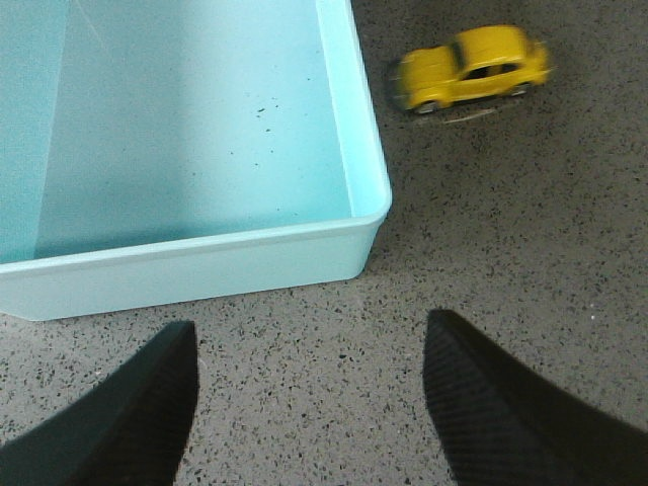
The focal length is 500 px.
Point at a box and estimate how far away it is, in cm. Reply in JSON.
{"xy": [192, 154], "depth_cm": 36.1}
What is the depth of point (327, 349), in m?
0.300
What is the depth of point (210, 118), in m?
0.374
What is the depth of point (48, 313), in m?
0.298
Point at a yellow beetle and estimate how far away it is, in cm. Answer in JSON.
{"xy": [491, 60], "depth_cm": 33.1}
